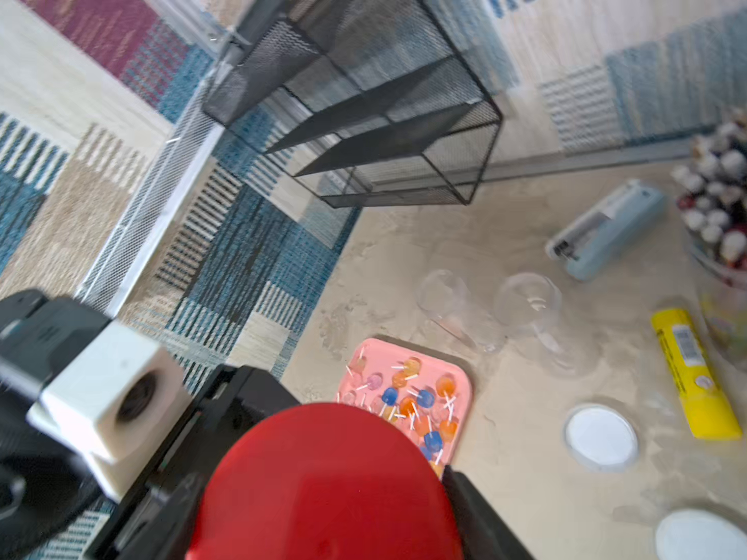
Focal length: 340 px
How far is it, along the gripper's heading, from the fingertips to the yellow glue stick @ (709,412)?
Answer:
135 mm
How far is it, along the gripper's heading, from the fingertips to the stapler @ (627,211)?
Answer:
293 mm
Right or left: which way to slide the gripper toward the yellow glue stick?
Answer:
right
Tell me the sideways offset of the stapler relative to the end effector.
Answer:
right 307 mm
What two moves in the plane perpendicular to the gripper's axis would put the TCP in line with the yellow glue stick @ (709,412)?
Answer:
right 286 mm, down 96 mm
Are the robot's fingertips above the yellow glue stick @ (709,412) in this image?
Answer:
no
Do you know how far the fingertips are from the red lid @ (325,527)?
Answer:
19 mm
